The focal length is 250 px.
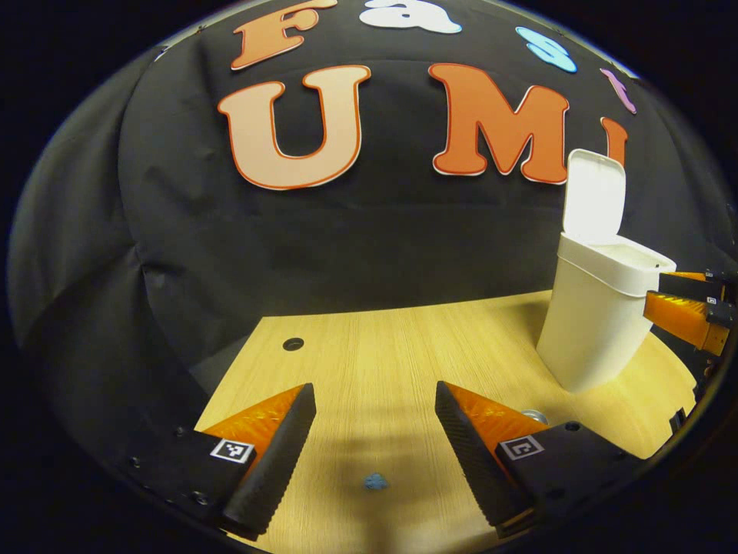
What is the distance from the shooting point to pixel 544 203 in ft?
1.58

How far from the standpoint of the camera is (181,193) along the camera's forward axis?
0.41 m

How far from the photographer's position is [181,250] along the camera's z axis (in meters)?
0.46

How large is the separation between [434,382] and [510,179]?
0.52 meters

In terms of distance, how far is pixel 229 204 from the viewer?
47.2cm

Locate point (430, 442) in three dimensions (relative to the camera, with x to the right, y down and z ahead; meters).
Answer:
(0.089, 0.276, 0.280)

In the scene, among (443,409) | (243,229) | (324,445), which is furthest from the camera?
(243,229)

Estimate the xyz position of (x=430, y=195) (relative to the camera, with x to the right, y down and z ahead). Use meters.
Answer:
(0.128, -0.198, 0.485)

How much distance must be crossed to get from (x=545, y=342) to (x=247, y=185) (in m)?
0.74

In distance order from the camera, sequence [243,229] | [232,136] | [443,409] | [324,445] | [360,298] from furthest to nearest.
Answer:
1. [360,298]
2. [243,229]
3. [232,136]
4. [324,445]
5. [443,409]

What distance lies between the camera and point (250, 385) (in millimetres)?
413

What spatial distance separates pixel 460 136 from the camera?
405 millimetres

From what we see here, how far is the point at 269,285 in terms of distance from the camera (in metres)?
0.60

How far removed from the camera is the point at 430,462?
0.24 meters

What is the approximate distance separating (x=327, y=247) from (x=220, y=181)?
1.014ft

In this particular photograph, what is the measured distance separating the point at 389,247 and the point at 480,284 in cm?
28.0

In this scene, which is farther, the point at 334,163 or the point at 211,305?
the point at 211,305

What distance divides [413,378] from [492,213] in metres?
0.44

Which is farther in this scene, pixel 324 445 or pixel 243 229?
pixel 243 229

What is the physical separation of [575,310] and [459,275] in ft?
1.05

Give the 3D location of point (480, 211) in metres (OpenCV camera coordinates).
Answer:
(0.254, -0.170, 0.504)

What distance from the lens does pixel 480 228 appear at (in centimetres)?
52.9

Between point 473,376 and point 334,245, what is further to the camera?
point 334,245
